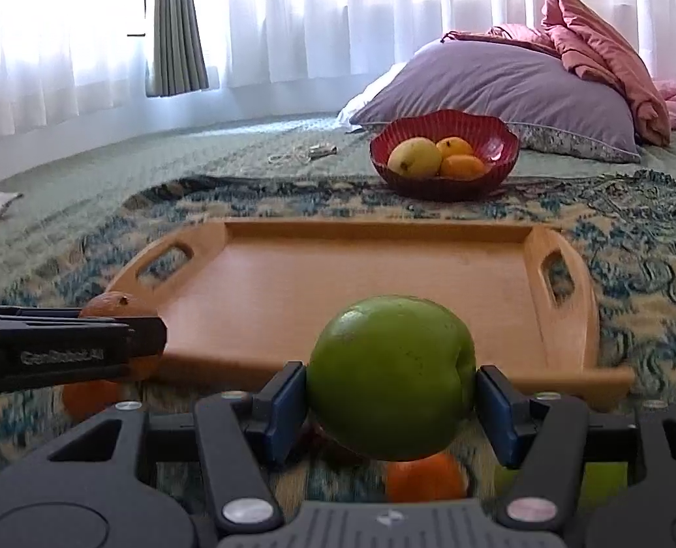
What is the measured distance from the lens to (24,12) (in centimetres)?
108.8

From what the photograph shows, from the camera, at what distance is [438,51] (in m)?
1.124

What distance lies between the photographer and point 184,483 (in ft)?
0.691

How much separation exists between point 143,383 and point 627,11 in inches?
73.49

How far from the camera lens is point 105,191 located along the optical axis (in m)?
0.891

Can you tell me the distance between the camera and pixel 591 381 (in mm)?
227

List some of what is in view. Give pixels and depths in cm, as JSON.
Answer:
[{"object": "red bowl", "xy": [444, 152], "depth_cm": 68.3}, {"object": "green apple", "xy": [392, 376], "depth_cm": 12.0}]

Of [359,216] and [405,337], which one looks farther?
[359,216]

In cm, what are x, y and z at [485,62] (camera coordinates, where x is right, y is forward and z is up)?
(33.9, 103.0, 50.0)

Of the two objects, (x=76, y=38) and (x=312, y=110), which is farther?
(x=312, y=110)

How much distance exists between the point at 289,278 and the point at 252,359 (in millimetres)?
152

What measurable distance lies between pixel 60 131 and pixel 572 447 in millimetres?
1701

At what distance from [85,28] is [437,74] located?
3.993ft

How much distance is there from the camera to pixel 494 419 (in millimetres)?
105

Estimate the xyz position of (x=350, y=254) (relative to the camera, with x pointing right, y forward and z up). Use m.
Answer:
(0.011, 0.459, 0.019)

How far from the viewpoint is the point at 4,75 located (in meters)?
1.064

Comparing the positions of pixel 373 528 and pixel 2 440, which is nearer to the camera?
pixel 373 528

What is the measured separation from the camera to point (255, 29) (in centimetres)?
174.3
